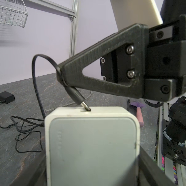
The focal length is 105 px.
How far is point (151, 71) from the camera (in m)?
0.103
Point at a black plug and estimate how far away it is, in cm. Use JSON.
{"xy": [78, 98], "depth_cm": 8.7}
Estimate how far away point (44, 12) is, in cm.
61.9
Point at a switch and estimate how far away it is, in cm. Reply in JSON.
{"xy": [93, 145], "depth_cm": 7.2}
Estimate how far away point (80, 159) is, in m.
0.072
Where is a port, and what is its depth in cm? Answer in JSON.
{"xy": [87, 110], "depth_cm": 8.2}
